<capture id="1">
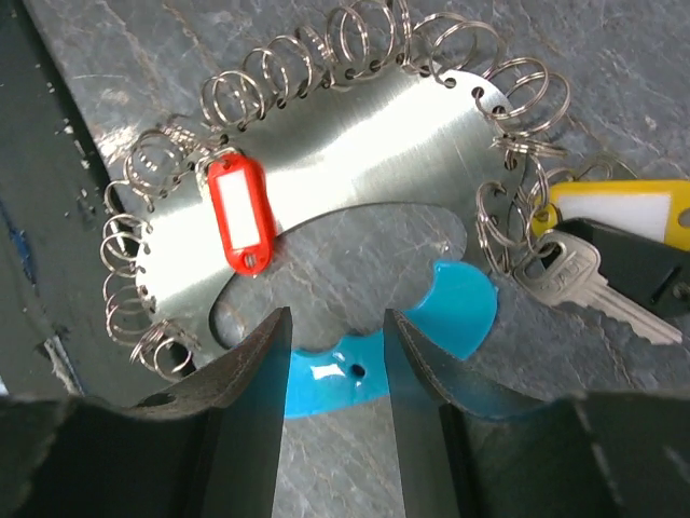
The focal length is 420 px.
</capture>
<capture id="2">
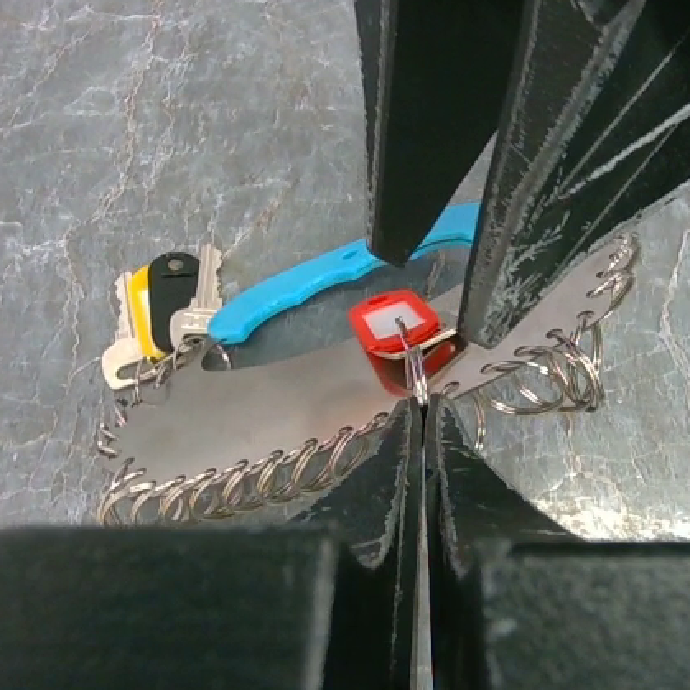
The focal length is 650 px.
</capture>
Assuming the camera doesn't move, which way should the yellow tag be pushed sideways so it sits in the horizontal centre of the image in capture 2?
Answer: right
